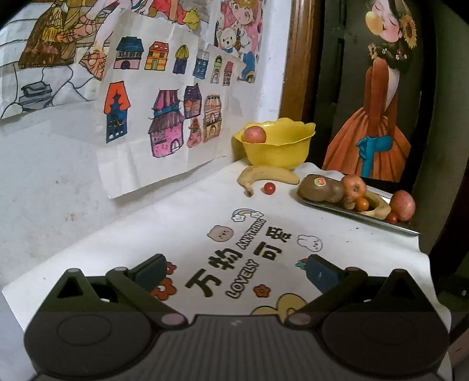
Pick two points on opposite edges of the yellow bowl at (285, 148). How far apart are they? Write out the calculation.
Physical span ~ 19.8 cm
Edge pixels: (233, 136), (309, 146)
Span in pixels = sqrt((309 - 233)**2 + (146 - 136)**2) = 77 px
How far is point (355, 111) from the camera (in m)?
0.82
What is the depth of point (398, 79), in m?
0.74
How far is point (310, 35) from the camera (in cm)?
52.0
